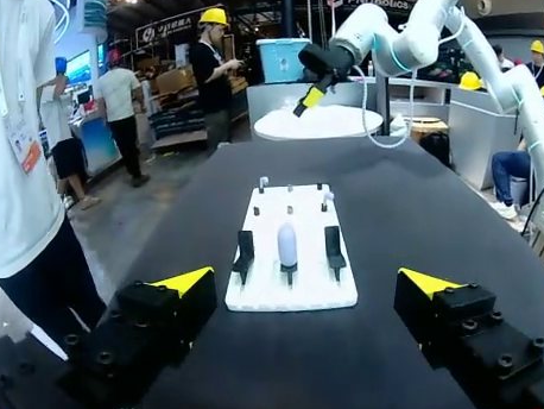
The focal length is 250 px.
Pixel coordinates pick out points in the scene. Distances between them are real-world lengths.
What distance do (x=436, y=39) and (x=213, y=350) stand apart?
27.50 inches

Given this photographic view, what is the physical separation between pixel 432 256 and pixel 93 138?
11.364ft

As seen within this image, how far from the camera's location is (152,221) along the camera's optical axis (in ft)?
5.918

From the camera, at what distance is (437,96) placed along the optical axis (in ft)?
7.401

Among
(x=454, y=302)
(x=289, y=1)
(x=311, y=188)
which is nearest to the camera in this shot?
(x=454, y=302)

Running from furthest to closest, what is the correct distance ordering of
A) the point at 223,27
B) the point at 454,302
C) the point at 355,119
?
the point at 223,27
the point at 355,119
the point at 454,302

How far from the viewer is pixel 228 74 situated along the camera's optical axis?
5.800 feet

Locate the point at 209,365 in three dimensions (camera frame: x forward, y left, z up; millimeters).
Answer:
(208, 67, -161)

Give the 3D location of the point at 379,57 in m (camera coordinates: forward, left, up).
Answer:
(0.496, -0.257, 0.359)

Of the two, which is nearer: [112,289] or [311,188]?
[311,188]

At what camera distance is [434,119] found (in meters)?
2.102

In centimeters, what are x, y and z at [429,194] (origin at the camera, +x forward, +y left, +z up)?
(43.8, -31.8, 1.5)

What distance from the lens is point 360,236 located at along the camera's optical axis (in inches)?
14.39

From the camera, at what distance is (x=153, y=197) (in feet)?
7.012

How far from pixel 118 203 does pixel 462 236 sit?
255.2 centimetres

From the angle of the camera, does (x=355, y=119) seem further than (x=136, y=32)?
No

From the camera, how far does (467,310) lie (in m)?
0.056

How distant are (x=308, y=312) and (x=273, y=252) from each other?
11.0 centimetres

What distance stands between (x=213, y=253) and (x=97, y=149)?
323.9 centimetres

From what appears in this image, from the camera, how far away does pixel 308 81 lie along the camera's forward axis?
1.430m

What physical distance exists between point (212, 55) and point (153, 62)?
14.766ft

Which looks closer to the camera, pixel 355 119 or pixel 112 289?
pixel 355 119

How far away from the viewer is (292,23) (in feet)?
7.078
